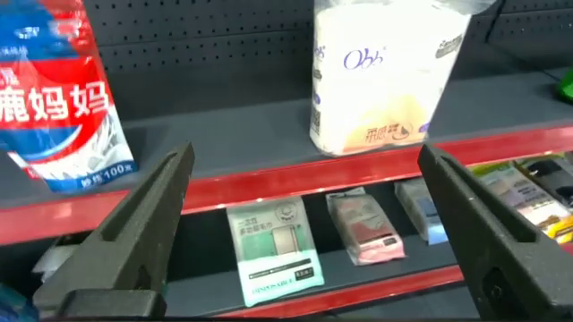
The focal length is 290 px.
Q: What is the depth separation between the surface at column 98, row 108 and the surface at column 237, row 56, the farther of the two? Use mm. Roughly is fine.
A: 236 millimeters.
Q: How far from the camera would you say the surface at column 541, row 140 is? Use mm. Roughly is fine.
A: 400 millimeters.
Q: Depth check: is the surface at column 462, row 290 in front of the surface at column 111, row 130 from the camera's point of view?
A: No.
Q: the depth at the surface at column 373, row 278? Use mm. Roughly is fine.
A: 641 millimeters.
